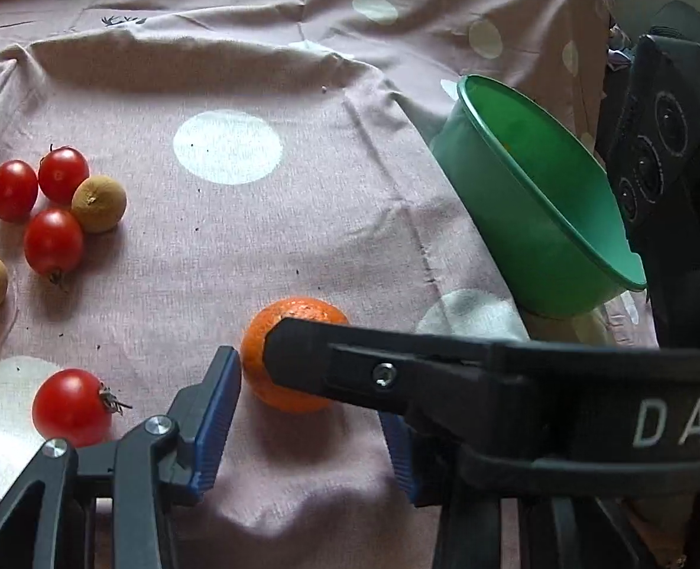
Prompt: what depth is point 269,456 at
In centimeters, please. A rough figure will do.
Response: About 12 centimeters.

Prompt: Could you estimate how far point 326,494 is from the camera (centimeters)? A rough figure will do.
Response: Depth: 9 centimeters.

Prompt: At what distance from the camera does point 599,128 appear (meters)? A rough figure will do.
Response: Somewhere near 0.57 meters.

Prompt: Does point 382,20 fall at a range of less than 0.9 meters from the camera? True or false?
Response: true

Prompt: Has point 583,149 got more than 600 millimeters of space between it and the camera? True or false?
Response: false

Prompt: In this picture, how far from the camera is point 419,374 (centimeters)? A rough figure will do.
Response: The depth is 7 centimeters.

